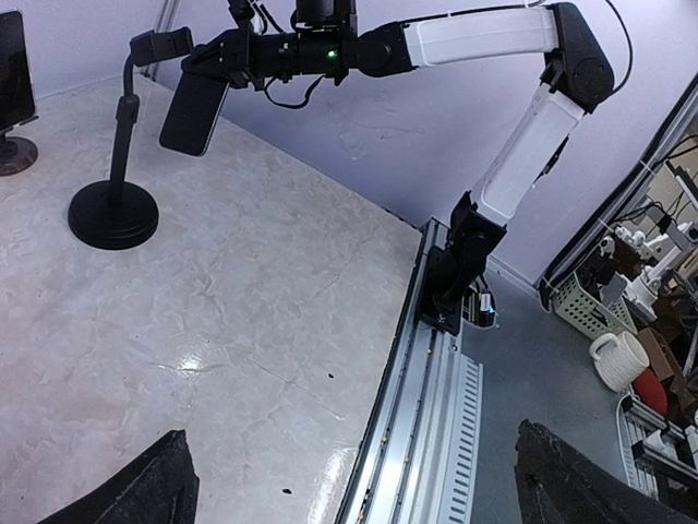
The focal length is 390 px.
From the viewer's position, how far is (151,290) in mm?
353

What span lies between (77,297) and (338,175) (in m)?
0.57

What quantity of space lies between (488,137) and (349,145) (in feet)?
0.88

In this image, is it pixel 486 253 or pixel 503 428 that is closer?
pixel 503 428

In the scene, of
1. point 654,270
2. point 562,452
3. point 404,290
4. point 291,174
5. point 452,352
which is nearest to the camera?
point 562,452

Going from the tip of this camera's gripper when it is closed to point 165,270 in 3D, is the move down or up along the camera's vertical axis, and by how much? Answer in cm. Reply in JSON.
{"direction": "up", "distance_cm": 4.3}

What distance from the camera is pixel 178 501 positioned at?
0.08 metres

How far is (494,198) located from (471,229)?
0.06 m

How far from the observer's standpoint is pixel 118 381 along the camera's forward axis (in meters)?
0.27

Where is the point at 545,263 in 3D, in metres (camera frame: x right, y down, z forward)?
(0.414, 0.001, 0.745)

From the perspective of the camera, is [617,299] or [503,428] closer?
[503,428]

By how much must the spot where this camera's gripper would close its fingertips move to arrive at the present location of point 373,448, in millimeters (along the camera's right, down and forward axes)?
(21, 126, 245)

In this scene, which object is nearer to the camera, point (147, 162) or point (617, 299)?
point (147, 162)

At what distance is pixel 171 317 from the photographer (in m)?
0.34

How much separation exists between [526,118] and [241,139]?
0.49m

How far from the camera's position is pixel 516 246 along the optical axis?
0.75 metres

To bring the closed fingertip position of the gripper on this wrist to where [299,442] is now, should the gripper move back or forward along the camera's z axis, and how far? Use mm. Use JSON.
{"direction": "forward", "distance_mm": 218}

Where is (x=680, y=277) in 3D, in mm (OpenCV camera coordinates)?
(3515, 158, 3050)

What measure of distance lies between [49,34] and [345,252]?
637 millimetres

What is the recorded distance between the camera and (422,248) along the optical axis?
0.67 metres

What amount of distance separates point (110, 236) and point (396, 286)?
380 mm

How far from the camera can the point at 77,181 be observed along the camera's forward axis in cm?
40.0

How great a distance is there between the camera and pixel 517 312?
2.146 ft

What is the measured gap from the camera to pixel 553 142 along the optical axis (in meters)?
0.41

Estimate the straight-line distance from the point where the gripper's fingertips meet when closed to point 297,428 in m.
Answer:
0.25

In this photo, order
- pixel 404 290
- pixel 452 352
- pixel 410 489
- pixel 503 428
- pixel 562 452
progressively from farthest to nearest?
pixel 404 290, pixel 452 352, pixel 503 428, pixel 410 489, pixel 562 452

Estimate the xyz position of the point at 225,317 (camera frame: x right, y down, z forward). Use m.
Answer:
(-0.127, 0.055, 0.375)
